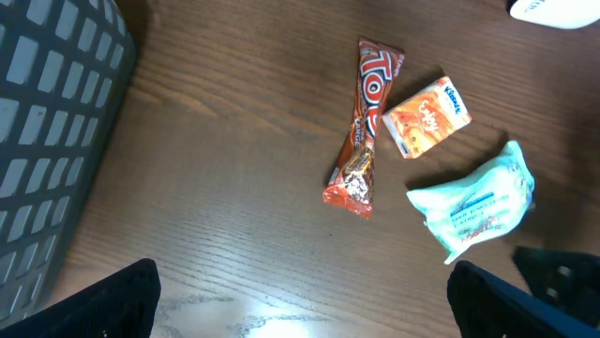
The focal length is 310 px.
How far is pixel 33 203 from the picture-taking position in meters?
0.226

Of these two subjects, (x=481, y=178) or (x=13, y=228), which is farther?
(x=481, y=178)

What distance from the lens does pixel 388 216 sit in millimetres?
327

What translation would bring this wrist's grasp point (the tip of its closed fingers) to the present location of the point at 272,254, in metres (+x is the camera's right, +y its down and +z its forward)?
(-0.031, 0.056, 0.228)

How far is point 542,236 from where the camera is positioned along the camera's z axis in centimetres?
33.5

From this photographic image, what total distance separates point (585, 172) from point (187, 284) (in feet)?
1.486

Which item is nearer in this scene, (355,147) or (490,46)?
(355,147)

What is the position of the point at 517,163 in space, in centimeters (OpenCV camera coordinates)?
(21.5, -0.6, 30.2)

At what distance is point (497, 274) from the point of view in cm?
33.4

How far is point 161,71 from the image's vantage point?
315 mm

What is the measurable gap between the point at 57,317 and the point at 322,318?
30.2 centimetres

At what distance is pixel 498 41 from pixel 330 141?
8.46 inches

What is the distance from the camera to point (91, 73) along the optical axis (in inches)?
9.40

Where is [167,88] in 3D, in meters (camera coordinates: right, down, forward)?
(-0.141, -0.084, 0.315)

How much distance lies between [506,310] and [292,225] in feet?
0.860

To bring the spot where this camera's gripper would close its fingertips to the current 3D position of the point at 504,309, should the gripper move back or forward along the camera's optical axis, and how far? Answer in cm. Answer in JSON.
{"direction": "back", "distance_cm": 2.6}

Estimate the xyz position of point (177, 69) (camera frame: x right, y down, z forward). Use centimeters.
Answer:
(-13.0, -10.5, 31.6)

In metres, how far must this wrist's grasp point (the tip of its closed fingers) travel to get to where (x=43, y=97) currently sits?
0.210

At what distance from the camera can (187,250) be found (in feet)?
1.047

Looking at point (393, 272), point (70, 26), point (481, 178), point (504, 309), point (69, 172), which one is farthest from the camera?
point (393, 272)

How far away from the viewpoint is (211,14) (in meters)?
0.316

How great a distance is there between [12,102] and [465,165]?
0.379 meters

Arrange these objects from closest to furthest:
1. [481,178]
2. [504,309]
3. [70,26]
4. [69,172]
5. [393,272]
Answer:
[504,309] < [70,26] < [69,172] < [481,178] < [393,272]

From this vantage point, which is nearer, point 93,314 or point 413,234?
point 93,314

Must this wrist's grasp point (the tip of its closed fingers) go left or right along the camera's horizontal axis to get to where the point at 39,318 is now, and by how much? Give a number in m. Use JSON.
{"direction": "left", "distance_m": 0.053}

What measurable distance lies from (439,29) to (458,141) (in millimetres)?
123

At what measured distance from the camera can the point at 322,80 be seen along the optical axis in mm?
322
